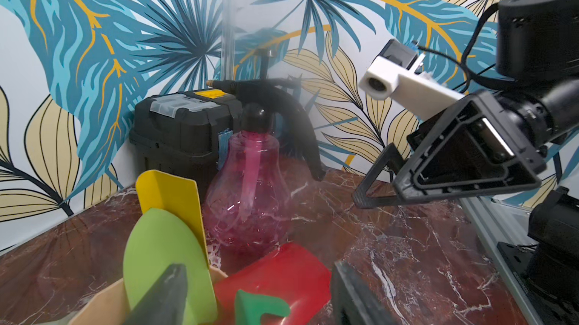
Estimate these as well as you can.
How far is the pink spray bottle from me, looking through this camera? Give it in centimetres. 40.5 cm
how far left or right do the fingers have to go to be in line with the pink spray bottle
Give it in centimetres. 1.3 cm left
